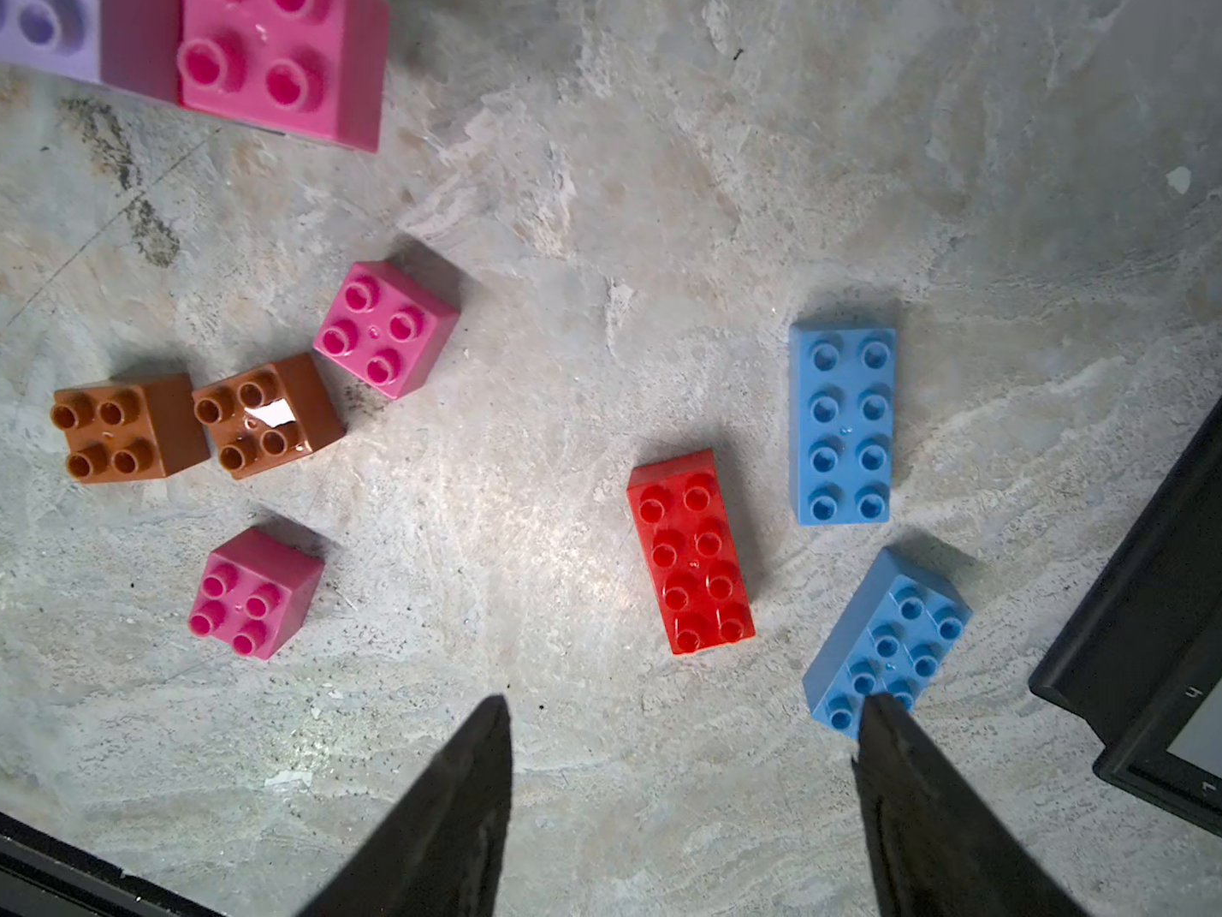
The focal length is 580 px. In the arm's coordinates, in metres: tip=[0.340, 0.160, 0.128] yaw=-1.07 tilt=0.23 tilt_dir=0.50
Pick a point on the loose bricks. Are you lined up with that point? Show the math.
Loose bricks: at (691, 552)
Going straight down, the gripper lands at: (678, 479)
Gap right in the image ≈ 0.004 m
Gap up in the image ≈ -0.025 m
Image right, in the arm's axes = (cos(yaw), sin(yaw)) = (cos(-1.07), sin(-1.07)) = (0.480, -0.877)
Image up, in the arm's axes = (-sin(yaw), cos(yaw)) = (0.877, 0.480)
Move = gap right * image right + gap up * image up = 0.004 * (0.480, -0.877) + (-0.025) * (0.877, 0.480) = (-0.020, -0.016) m
New position = tip + move = (0.340, 0.160) + (-0.020, -0.016) = (0.320, 0.144) m
Distance to move = sqrt((-0.020)^2 + (-0.016)^2) = 0.026 m
Lined up (within 0.02 m)? 0.026 >= 0.02, so no
